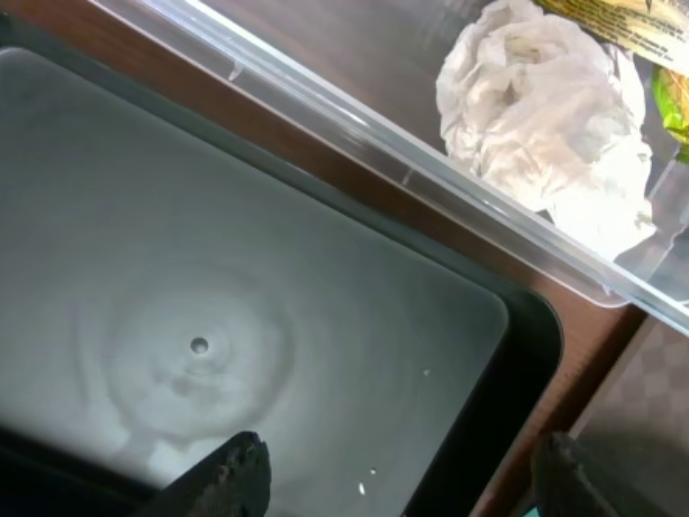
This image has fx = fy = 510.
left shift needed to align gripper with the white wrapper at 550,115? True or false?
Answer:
False
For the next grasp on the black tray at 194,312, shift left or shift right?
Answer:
left
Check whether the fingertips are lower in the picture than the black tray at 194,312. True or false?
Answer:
True
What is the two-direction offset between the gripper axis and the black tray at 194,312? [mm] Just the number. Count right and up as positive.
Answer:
[-91, -41]
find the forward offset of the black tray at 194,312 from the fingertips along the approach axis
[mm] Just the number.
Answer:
126
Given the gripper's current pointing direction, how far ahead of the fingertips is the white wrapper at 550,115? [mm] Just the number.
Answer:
106
